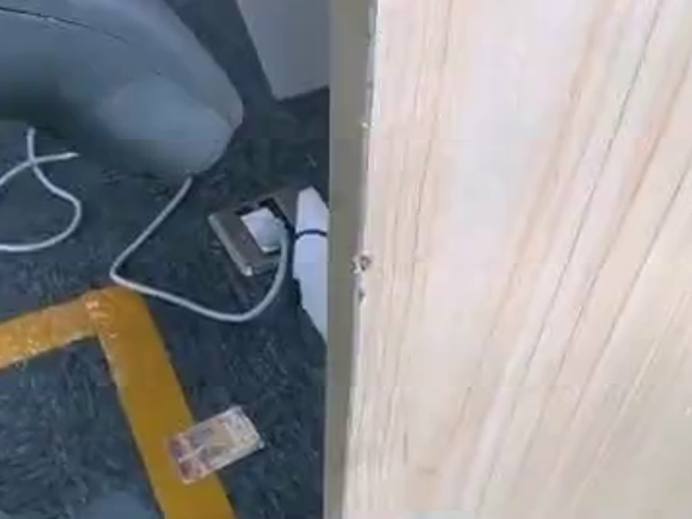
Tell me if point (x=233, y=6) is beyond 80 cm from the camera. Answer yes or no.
yes
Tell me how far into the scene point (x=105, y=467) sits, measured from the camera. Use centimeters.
In this image, the depth of point (x=105, y=467) is roughly 75.2 cm.
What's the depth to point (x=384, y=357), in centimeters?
The z-distance from the camera to point (x=384, y=357) is 22.0 cm.
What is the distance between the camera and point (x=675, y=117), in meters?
Point (x=675, y=117) appears at a camera distance of 0.211 m.
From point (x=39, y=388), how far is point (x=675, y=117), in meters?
From point (x=39, y=388) to point (x=675, y=117) it is 0.712 m.
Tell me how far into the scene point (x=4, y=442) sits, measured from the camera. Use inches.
Along the camera's viewing axis, point (x=4, y=442) is 29.7 in out.
